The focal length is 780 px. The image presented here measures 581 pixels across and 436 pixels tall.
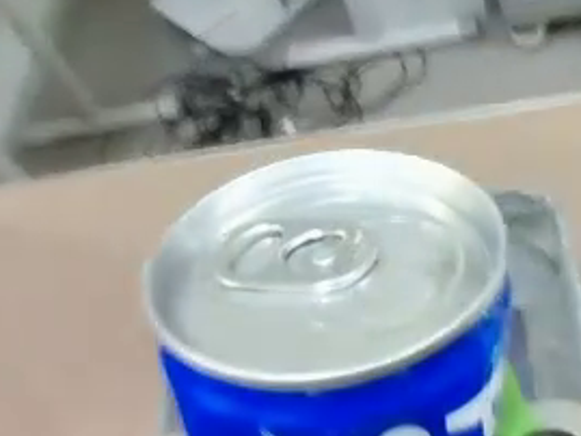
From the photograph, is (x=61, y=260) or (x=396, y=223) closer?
(x=396, y=223)

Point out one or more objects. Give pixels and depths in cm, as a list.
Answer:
- blue can [335,383]: 9.5 cm

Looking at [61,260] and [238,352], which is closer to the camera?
[238,352]

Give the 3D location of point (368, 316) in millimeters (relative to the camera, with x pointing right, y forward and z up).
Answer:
(10, 103, -13)

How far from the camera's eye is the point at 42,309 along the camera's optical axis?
1.874 feet

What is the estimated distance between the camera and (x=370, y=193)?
123mm

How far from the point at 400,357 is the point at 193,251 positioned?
0.039m

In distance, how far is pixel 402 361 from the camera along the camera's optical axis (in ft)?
0.314

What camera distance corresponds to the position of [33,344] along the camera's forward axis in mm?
558

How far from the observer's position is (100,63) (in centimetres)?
215.1

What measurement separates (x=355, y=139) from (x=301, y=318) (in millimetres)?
467

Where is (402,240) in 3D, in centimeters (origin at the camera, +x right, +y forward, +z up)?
(1.6, 11.4, -0.3)

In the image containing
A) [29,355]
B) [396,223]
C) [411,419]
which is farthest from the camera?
[29,355]

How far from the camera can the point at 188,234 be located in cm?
12.3

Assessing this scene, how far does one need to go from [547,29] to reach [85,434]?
1498 millimetres

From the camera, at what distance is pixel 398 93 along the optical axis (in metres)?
1.728

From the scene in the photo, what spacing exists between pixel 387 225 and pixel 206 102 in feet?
6.011

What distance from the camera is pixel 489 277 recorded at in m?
0.104
